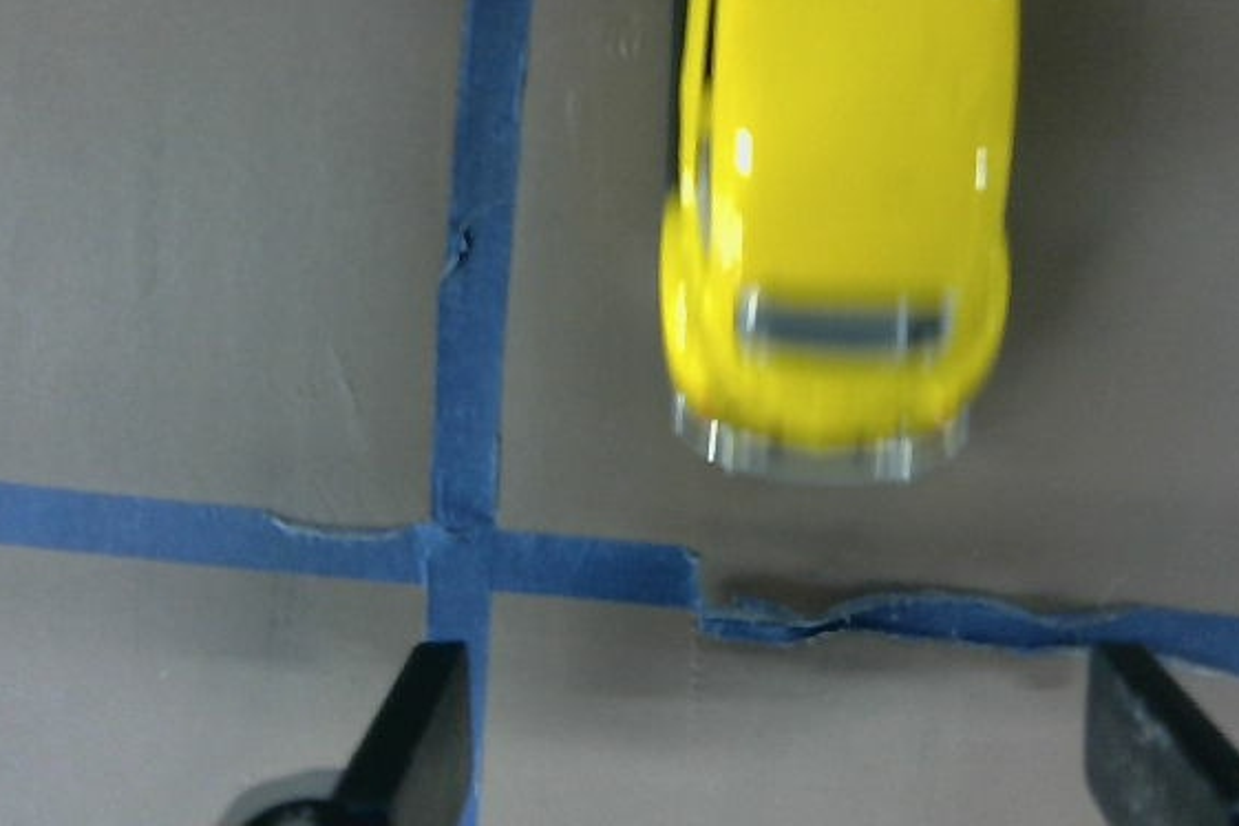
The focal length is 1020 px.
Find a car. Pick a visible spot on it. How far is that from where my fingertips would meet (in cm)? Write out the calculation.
Where the fingertips would meet: pixel (772, 666), depth ≈ 16.0 cm
Car: pixel (846, 122), depth ≈ 12.2 cm
Ahead = object depth − fingertip depth = 12.2 − 16.0 = -3.8 cm
Right of the fingertips ≈ 0.6 cm
Down from the fingertips ≈ -7.9 cm
Total distance = √(ahead² + right² + down²) = √((-3.8)² + 0.6² + (-7.9)²) = 8.8 cm
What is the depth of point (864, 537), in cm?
16.3
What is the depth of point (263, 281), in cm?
16.1
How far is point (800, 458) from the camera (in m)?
0.13
